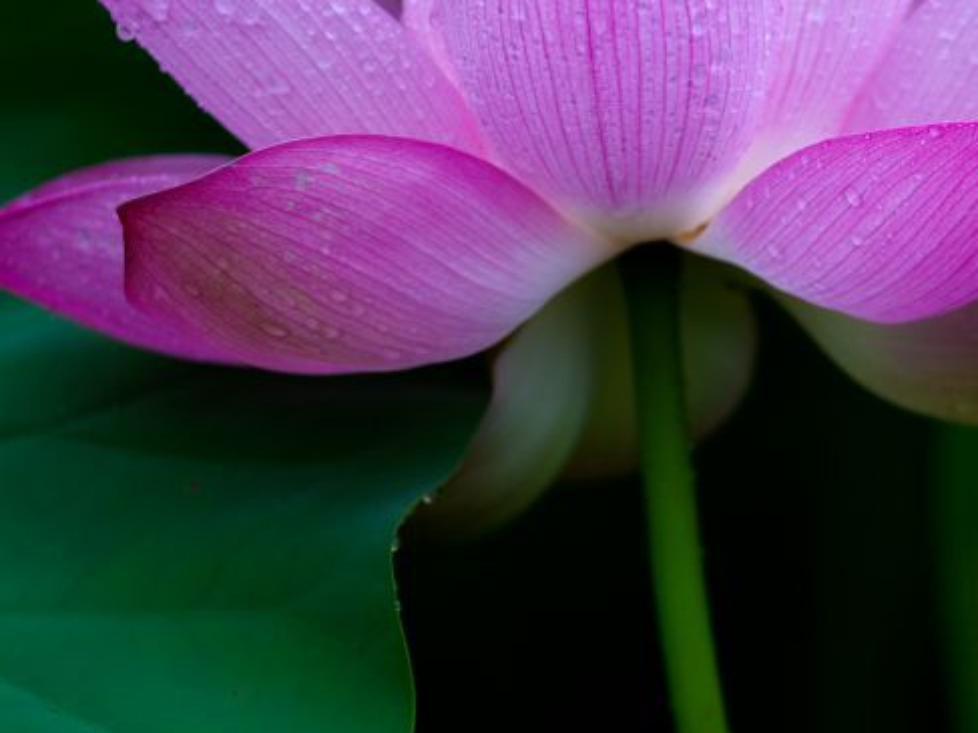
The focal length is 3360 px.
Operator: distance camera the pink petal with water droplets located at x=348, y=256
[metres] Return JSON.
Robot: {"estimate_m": 0.542}
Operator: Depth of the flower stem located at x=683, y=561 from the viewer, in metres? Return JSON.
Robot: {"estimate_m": 0.582}
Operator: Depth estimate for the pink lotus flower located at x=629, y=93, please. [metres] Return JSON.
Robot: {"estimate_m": 0.528}
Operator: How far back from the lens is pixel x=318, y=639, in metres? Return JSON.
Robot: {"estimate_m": 0.555}
